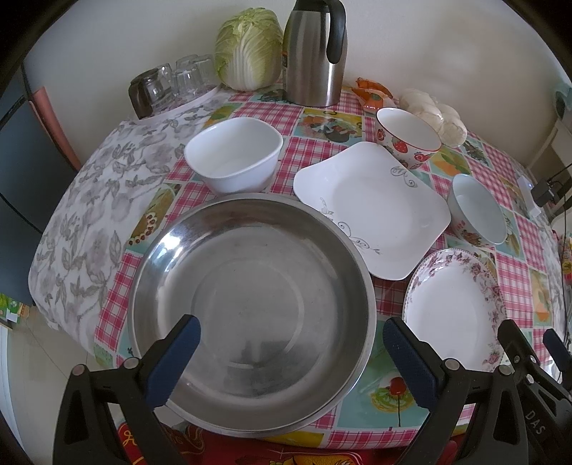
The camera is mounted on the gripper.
**Question:** Can you tell if the spot at [272, 215] is more than 6 inches away from the camera?
**Answer:** yes

**Question:** Checking: how far is the spot at [371, 128] from my camera right now (inches)? Leave out the unit.
**Answer:** 13.6

**Question:** How far from the camera would you say the spot at [185, 210] is (inches)? Leave out the unit.
**Answer:** 10.3

**Question:** Distance from the spot at [191, 262] to the spot at [393, 125] (inches)? Leave out the unit.
**Answer:** 14.4

**Question:** how far is the spot at [218, 95] from the spot at [371, 128] in real life
In inches, please. Leave out the unit.
**Answer:** 14.3

**Question:** Could you estimate how far the spot at [191, 262] is from the camera (inches)? Leave out the unit.
**Answer:** 9.0

**Question:** Report the depth value at the spot at [393, 125]. In inches, please. Leave out the unit.
**Answer:** 11.5

**Question:** depth from camera for the spot at [351, 76]
In inches, please. Leave out the unit.
**Answer:** 17.0

